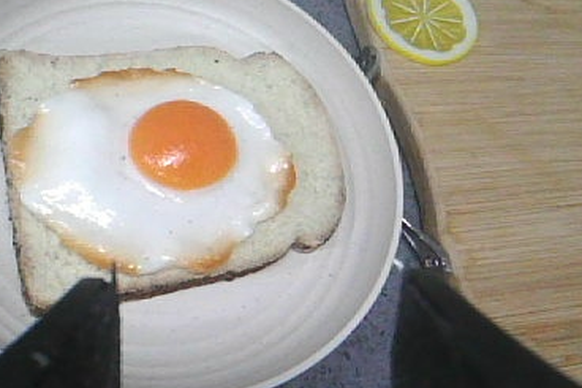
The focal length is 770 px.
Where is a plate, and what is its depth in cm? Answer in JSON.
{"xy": [209, 344], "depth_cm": 28.6}
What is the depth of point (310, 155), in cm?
32.4
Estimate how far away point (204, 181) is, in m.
0.297
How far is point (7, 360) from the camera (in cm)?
8.9
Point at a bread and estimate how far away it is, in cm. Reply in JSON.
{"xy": [29, 78], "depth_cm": 30.4}
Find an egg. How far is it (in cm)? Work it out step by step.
Position in the image: (152, 168)
Edges: (71, 87), (232, 249)
Size in pixels = √((232 − 71)² + (249 − 87)²) = 228 px
Real size ≈ 8.8 cm
Distance from the camera = focal length × real size / size in pixels = 770 × 8.8 / 228 = 29.7 cm
